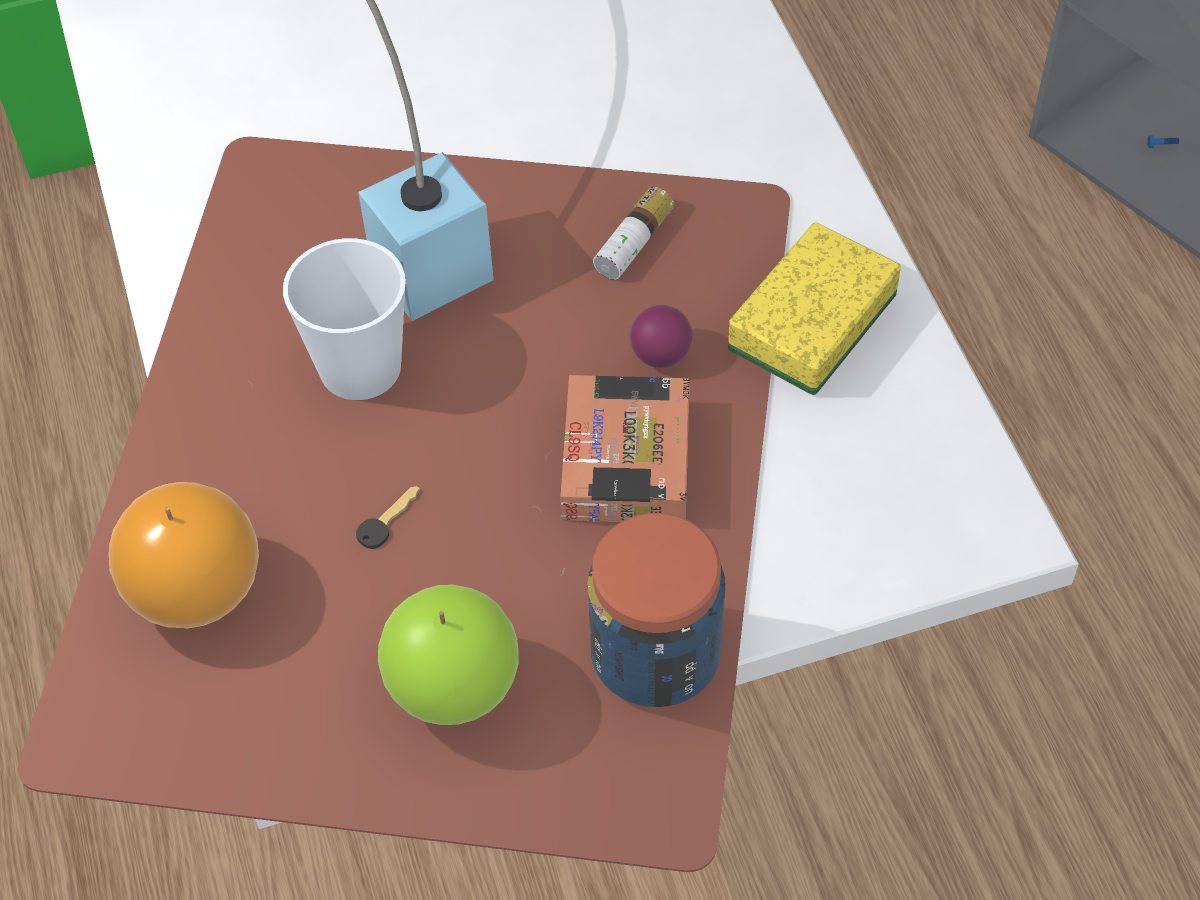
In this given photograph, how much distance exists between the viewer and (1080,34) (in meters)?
2.38

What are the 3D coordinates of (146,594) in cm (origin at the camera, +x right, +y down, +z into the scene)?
(-25.3, 8.1, 110.1)

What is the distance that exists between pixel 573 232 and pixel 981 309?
111.1 centimetres

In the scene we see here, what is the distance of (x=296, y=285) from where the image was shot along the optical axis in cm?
120.6

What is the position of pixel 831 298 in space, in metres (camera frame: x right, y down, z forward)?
(0.146, -0.096, 1.245)

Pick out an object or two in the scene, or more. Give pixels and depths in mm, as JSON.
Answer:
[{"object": "cup", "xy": [345, 301], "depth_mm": 1246}, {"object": "jar", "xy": [656, 609], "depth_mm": 1041}]

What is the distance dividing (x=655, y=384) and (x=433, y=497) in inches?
6.00

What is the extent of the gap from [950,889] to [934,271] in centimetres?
78.1

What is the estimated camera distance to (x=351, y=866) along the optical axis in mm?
1945

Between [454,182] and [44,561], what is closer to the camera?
[454,182]

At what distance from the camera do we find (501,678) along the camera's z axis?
3.532 feet

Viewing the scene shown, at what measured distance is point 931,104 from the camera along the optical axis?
8.266 ft

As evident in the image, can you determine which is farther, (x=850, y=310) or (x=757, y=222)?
(x=757, y=222)

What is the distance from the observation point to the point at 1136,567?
6.963 ft

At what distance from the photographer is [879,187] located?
96.08 inches

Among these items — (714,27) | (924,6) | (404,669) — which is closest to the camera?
(404,669)

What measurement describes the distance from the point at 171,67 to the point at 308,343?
33.2 cm

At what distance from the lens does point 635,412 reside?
1.20 metres
